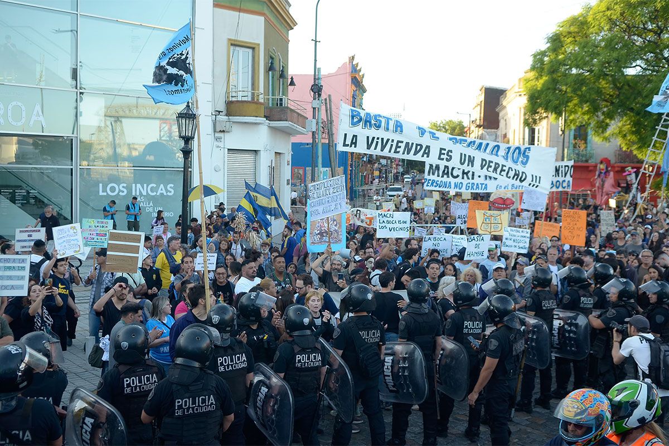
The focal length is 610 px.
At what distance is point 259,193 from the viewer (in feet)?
55.1

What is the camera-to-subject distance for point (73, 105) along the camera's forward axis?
19.2m

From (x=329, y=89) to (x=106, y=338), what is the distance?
55902 mm

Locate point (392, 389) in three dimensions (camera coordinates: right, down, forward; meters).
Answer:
(0.63, 1.83, 6.74)

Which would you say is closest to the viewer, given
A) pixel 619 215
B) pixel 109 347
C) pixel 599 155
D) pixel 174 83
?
pixel 109 347

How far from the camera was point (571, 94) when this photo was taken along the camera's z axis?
90.3 feet

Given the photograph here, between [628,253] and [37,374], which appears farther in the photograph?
[628,253]

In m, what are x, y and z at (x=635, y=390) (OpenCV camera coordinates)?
(1.85, 1.03, 3.77)

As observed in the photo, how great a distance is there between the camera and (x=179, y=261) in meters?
10.8

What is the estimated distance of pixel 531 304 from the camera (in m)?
8.02

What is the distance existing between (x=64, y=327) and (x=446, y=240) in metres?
7.30

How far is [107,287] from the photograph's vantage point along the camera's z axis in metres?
8.52

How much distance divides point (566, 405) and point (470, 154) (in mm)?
9529

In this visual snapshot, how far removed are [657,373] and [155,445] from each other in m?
4.56

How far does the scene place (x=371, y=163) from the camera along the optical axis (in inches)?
2852

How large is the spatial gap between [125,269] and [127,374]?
3.89m

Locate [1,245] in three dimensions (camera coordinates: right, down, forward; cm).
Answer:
(-531, 35, 982)

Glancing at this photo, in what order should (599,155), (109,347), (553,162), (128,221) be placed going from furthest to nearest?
(599,155)
(128,221)
(553,162)
(109,347)

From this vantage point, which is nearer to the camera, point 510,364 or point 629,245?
point 510,364

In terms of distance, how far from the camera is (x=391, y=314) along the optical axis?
754 centimetres

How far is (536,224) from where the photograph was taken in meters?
15.1

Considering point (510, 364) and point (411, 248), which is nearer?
point (510, 364)

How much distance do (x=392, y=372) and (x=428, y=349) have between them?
49 centimetres
